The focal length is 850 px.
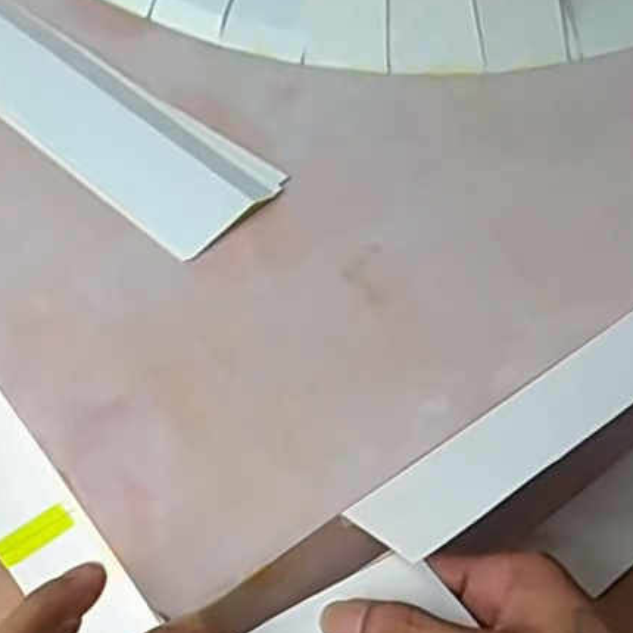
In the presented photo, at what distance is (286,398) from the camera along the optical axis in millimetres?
354

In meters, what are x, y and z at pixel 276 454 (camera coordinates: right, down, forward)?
(-0.016, 0.056, 0.337)

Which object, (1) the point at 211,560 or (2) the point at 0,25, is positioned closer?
(1) the point at 211,560

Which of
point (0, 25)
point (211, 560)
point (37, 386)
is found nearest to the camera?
point (211, 560)

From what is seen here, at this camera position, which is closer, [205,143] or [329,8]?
[205,143]

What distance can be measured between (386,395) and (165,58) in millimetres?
241

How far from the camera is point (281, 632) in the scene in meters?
0.293

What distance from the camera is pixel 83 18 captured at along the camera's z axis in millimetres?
509

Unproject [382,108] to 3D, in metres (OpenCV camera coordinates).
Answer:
(0.034, -0.107, 0.461)

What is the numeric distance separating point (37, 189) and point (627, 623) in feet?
1.219

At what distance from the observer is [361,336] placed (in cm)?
37.8

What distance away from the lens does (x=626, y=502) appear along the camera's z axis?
1.533 ft

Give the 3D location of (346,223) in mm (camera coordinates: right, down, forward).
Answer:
(14, -44, 415)

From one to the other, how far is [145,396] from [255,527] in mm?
74

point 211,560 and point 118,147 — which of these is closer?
point 211,560

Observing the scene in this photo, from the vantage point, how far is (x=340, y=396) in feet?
1.174

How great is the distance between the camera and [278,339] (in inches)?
14.79

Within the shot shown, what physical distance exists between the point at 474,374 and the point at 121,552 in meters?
0.163

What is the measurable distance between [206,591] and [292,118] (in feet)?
0.821

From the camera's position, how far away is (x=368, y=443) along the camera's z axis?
13.54 inches

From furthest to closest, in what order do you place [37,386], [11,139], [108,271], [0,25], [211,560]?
[0,25]
[11,139]
[108,271]
[37,386]
[211,560]

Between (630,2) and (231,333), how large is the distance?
301 mm

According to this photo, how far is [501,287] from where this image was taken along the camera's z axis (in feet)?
1.311
